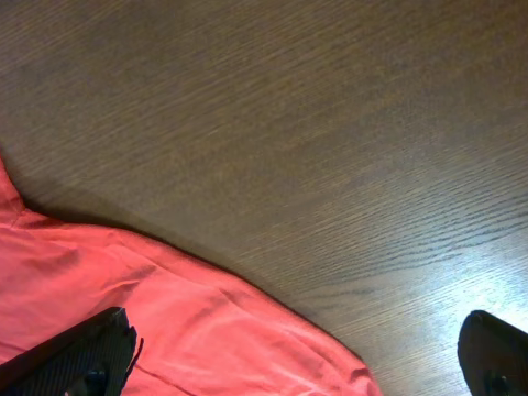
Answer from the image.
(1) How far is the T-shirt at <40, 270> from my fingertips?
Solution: roughly 296 millimetres
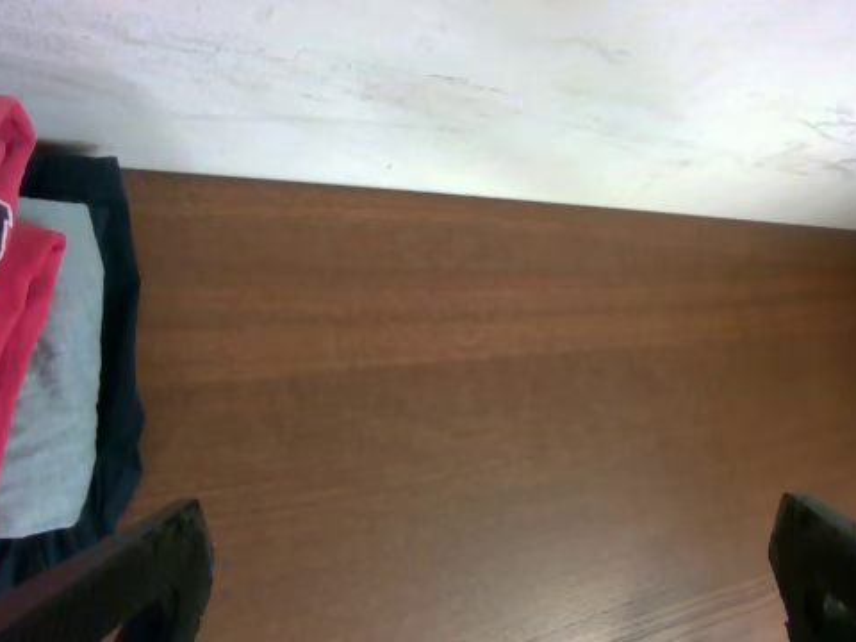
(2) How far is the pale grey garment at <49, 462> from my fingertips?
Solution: roughly 283 millimetres
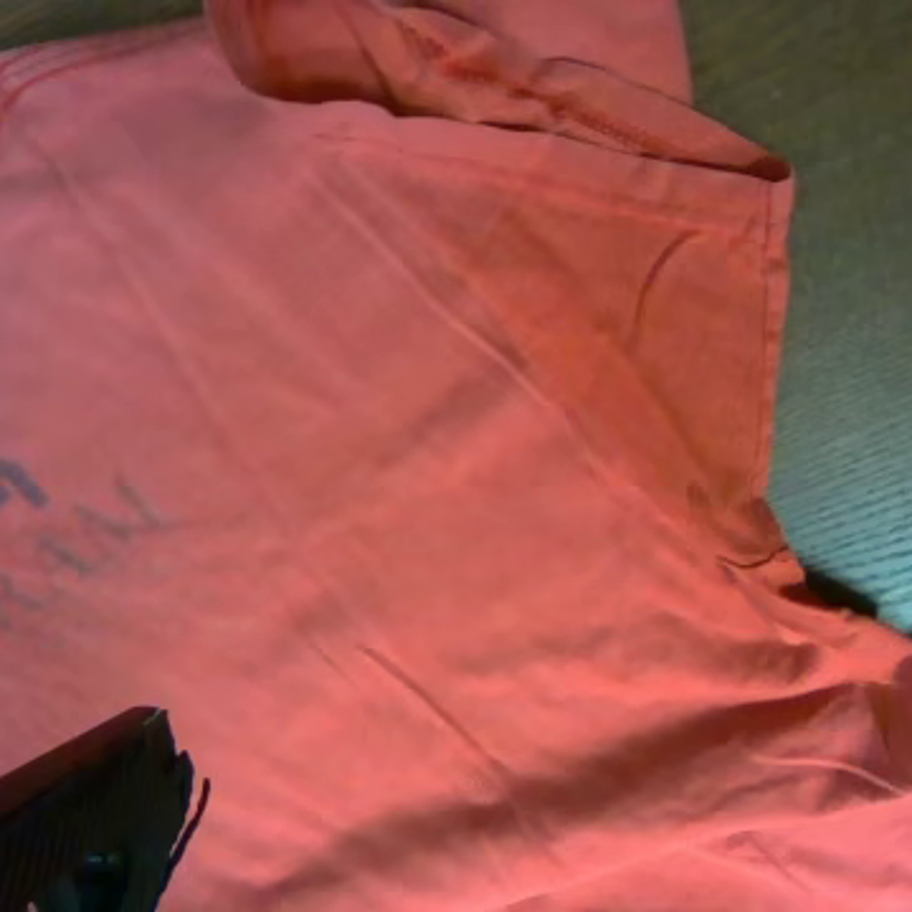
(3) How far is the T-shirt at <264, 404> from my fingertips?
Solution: roughly 215 millimetres
